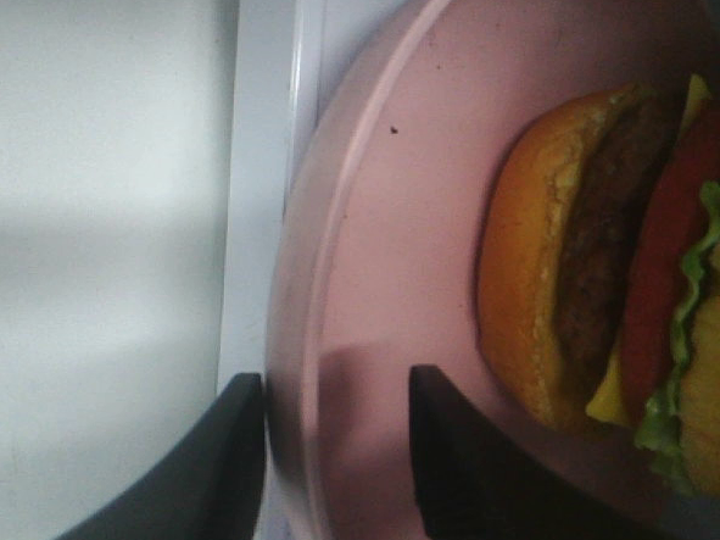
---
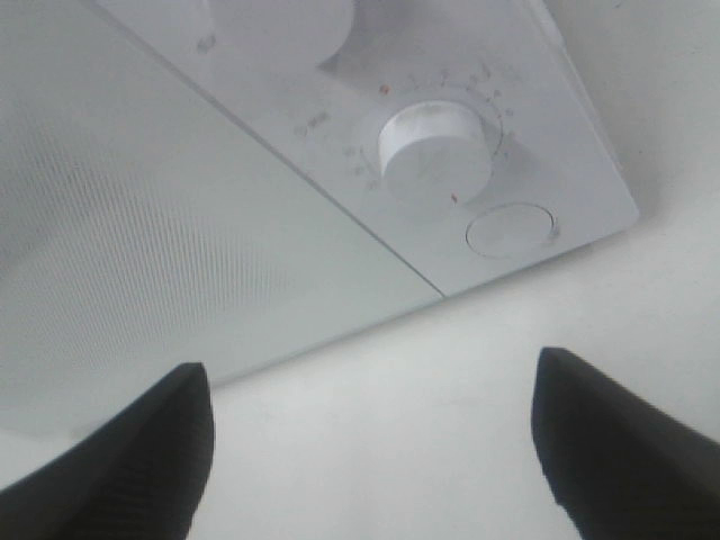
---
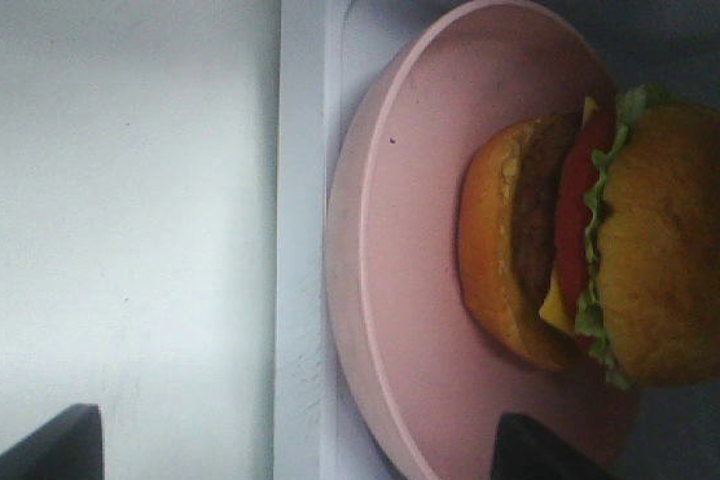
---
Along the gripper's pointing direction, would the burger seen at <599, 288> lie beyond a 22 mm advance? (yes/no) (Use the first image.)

yes

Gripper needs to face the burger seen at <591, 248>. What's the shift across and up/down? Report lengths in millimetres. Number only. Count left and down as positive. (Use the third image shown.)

(-101, -4)

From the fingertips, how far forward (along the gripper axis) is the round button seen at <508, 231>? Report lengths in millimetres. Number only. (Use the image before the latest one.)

115

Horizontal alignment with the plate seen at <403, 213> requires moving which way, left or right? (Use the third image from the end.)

right

